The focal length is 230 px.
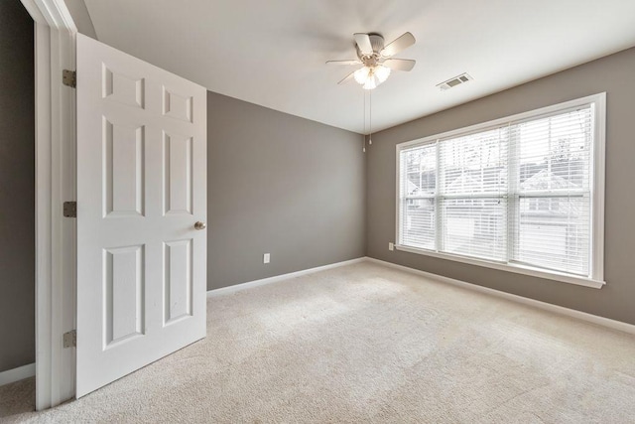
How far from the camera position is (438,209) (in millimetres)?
3414

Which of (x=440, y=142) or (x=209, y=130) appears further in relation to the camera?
(x=440, y=142)

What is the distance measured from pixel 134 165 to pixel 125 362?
127 centimetres

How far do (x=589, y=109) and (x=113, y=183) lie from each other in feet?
13.2

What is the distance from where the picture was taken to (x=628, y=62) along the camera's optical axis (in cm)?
197

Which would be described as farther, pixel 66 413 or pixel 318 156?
pixel 318 156

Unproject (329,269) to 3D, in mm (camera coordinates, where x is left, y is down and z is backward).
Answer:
(-212, 982, -3848)

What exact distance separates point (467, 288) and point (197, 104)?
3717 millimetres

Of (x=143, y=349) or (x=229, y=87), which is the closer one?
(x=143, y=349)

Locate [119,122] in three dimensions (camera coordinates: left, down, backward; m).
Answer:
(1.25, -0.56, -1.42)

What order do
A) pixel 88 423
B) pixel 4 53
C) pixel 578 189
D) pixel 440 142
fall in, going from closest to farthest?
1. pixel 88 423
2. pixel 4 53
3. pixel 578 189
4. pixel 440 142

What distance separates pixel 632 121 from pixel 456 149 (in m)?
1.45

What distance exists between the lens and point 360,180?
4.38 m

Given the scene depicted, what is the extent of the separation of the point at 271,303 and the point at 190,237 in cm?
124

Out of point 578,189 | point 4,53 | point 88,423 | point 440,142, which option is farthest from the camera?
point 440,142

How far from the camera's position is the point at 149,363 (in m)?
1.54

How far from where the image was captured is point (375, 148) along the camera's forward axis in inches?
169

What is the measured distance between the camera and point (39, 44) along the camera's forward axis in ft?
3.89

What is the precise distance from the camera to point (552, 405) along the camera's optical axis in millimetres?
1257

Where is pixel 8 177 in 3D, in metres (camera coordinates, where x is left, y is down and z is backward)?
(1.84, -0.21, -1.35)

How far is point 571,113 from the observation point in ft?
7.43

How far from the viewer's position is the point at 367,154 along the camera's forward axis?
4426 mm

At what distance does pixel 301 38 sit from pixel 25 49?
1793 mm
